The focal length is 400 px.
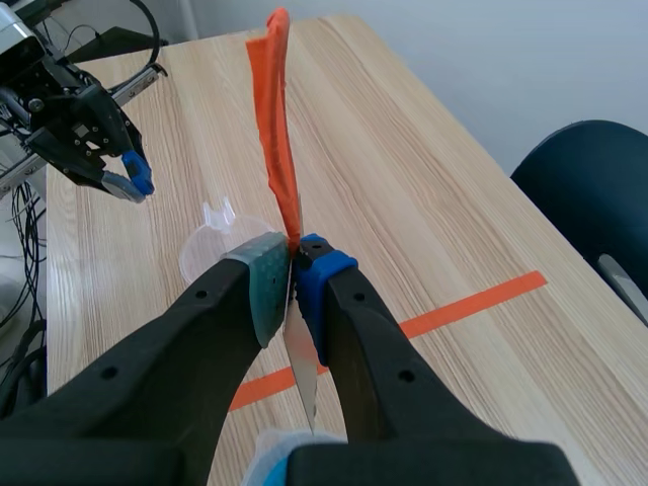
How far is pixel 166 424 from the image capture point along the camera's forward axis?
69 millimetres

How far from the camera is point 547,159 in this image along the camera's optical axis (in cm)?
55.8

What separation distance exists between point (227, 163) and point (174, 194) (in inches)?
3.41

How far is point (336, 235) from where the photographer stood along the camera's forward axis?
1.628 ft

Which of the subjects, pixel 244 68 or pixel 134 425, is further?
pixel 244 68

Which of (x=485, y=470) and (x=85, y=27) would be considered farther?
(x=85, y=27)

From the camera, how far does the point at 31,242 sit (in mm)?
1250

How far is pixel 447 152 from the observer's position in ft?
1.91

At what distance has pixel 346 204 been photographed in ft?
1.72

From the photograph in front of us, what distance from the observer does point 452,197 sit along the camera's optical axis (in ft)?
1.74

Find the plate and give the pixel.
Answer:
(215, 250)

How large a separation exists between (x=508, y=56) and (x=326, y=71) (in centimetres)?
43.9

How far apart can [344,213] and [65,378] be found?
1.168ft

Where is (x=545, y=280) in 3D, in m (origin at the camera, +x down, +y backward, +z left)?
(0.046, -0.456, -0.249)

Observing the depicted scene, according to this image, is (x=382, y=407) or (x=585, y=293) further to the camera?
(x=585, y=293)

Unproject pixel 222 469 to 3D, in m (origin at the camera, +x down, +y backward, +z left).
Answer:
(0.203, -0.348, 0.096)

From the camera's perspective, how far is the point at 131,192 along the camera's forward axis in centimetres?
29.2

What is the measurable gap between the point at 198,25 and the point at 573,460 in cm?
158.9
